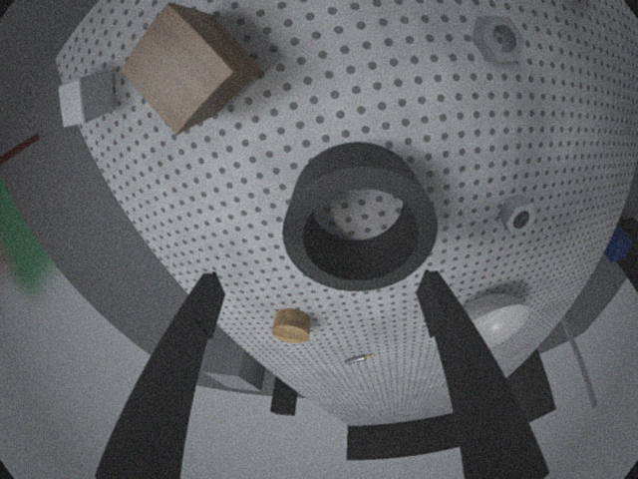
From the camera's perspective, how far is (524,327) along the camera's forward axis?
0.322 meters

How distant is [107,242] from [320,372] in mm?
2310

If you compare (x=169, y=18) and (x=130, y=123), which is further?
(x=130, y=123)

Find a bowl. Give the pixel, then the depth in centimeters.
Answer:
(497, 320), 27.4 centimeters

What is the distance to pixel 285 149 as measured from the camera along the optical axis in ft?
0.543

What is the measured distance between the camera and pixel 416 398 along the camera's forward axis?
1.971 feet

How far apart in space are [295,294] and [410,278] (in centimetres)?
13.0

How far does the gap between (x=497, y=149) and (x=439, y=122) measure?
0.059 metres

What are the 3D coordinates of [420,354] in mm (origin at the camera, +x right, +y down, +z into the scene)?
(180, 205, 370)

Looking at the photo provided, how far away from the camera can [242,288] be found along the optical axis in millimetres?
273

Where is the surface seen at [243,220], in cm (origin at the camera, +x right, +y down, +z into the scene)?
(-6.8, -1.7, 20.9)

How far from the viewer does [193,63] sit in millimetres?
86

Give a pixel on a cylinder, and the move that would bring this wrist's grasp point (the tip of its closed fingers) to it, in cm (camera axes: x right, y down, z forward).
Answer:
[291, 325], offset (-3.3, 8.0, 15.7)

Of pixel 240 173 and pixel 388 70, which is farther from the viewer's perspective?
pixel 240 173

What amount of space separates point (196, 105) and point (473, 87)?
17.6 centimetres

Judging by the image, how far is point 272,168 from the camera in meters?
0.176

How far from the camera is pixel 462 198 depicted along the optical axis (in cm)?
17.8

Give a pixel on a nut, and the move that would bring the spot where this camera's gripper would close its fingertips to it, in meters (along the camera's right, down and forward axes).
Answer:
[486, 42], offset (0.103, -0.143, -0.028)

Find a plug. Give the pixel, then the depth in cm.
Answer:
(357, 358), 36.5 cm

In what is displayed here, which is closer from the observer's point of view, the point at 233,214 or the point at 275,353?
the point at 233,214

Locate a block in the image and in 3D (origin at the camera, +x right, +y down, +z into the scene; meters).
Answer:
[187,67], at (-0.066, -0.086, 0.087)

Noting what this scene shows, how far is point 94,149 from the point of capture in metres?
0.160
